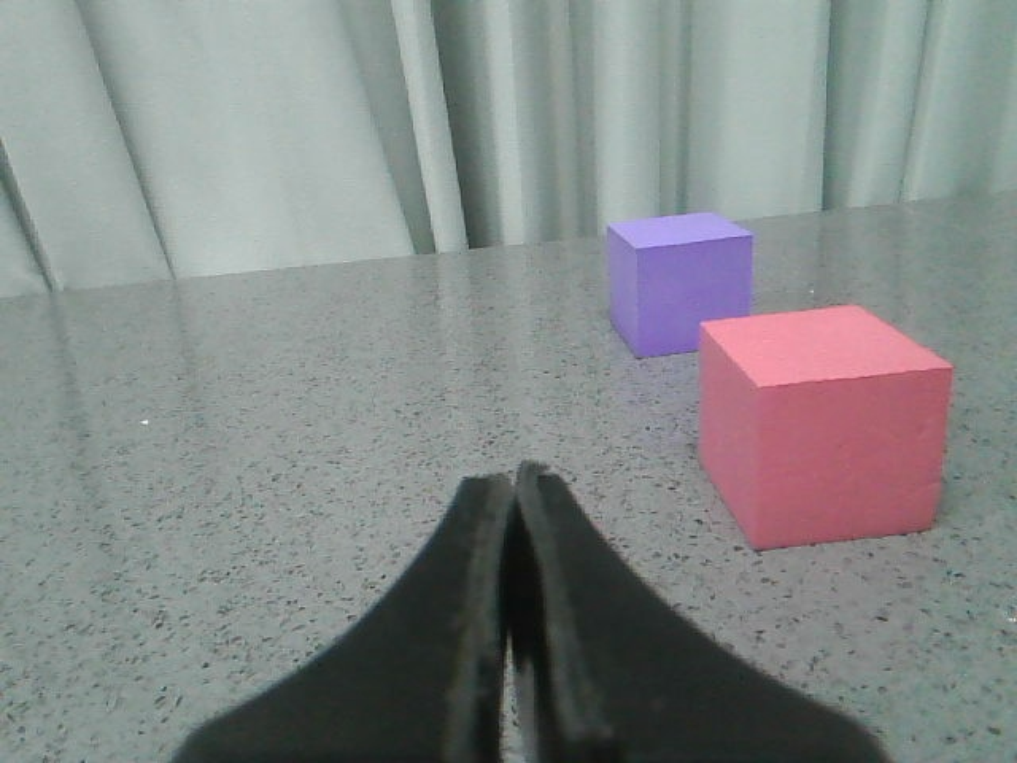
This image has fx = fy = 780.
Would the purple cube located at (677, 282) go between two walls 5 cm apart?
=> Nope
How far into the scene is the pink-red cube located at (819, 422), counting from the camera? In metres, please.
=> 0.237 m
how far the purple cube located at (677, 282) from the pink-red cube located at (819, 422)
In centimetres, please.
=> 16.6 cm
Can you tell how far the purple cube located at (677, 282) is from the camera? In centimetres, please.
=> 39.3 cm
